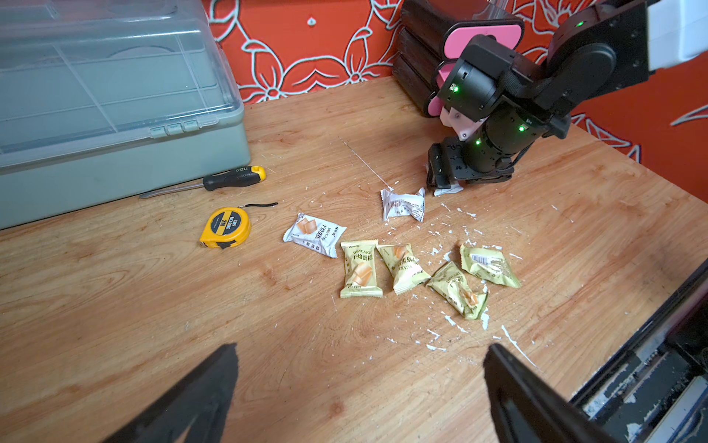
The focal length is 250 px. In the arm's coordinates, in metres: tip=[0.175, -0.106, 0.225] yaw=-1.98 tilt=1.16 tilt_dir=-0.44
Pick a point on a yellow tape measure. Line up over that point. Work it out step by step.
Yellow tape measure: at (227, 229)
Where the gripper would land: (343, 403)
Error right in the image ≈ -0.173 m
Error up in the image ≈ 0.188 m
Image right, in the arm's axes = (cos(yaw), sin(yaw)) = (cos(-1.98), sin(-1.98)) = (-0.398, -0.917)
Image up, in the arm's axes = (-sin(yaw), cos(yaw)) = (0.917, -0.398)
Move = error right × image right + error up × image up = -0.173 × (-0.398, -0.917) + 0.188 × (0.917, -0.398) = (0.241, 0.084) m
Goal = tip + move = (0.175, -0.106) + (0.241, 0.084) = (0.416, -0.022) m
Distance to move = √(0.241² + 0.084²) = 0.255 m
Already lined up (within 0.02 m)? 0.255 ≥ 0.02, so no
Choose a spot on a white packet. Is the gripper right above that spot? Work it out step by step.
White packet: at (313, 233)
Where the gripper would land: (343, 403)
Error right in the image ≈ -0.051 m
Error up in the image ≈ 0.190 m
Image right, in the arm's axes = (cos(yaw), sin(yaw)) = (cos(-1.98), sin(-1.98)) = (-0.398, -0.917)
Image up, in the arm's axes = (-sin(yaw), cos(yaw)) = (0.917, -0.398)
Move = error right × image right + error up × image up = -0.051 × (-0.398, -0.917) + 0.190 × (0.917, -0.398) = (0.195, -0.029) m
Goal = tip + move = (0.175, -0.106) + (0.195, -0.029) = (0.370, -0.135) m
Distance to move = √(0.195² + (-0.029)²) = 0.197 m
Lined up (within 0.02 m)? 0.197 ≥ 0.02, so no
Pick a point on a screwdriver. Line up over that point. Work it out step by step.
Screwdriver: at (247, 176)
Where the gripper would land: (343, 403)
Error right in the image ≈ -0.172 m
Error up in the image ≈ 0.289 m
Image right, in the arm's axes = (cos(yaw), sin(yaw)) = (cos(-1.98), sin(-1.98)) = (-0.398, -0.917)
Image up, in the arm's axes = (-sin(yaw), cos(yaw)) = (0.917, -0.398)
Move = error right × image right + error up × image up = -0.172 × (-0.398, -0.917) + 0.289 × (0.917, -0.398) = (0.333, 0.043) m
Goal = tip + move = (0.175, -0.106) + (0.333, 0.043) = (0.508, -0.063) m
Distance to move = √(0.333² + 0.043²) = 0.336 m
Already lined up (within 0.02 m)? 0.336 ≥ 0.02, so no
